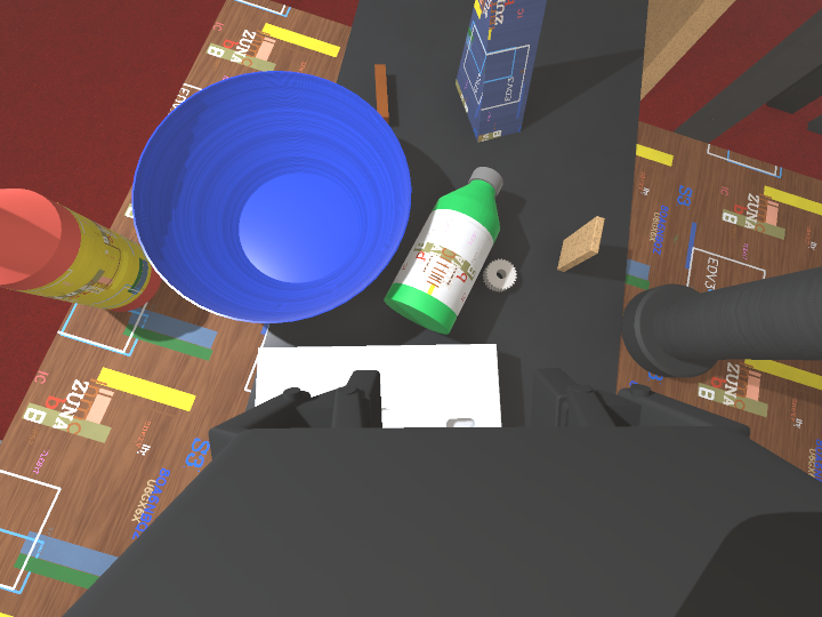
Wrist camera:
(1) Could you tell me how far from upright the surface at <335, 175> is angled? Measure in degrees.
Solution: 42
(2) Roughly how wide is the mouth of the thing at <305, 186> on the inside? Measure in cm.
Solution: 20.6
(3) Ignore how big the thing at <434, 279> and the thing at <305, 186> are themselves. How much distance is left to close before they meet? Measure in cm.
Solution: 1.8
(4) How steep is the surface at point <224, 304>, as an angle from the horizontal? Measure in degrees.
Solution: 63
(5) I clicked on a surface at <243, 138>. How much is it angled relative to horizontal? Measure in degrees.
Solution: 54
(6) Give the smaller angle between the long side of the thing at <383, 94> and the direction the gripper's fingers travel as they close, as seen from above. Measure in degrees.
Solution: 87
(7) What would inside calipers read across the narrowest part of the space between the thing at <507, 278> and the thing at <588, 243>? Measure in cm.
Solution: 4.7
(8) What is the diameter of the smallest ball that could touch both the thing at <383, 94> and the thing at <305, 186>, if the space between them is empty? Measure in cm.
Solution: 5.4
